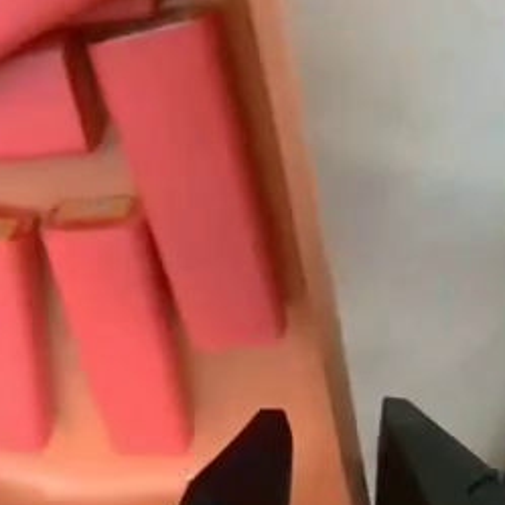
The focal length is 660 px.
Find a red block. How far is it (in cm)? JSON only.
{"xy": [161, 74], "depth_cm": 12.2}
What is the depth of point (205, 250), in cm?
14.3
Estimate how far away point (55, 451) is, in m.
0.20
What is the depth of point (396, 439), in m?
0.09
